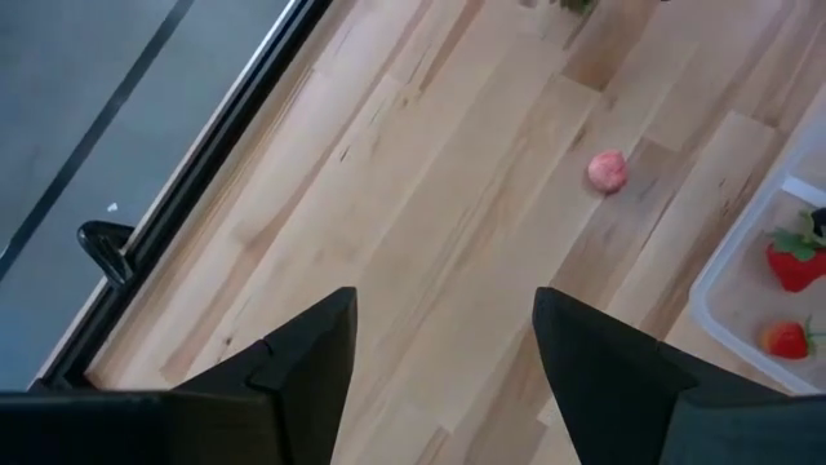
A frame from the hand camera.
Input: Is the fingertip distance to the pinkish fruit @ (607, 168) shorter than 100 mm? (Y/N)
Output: N
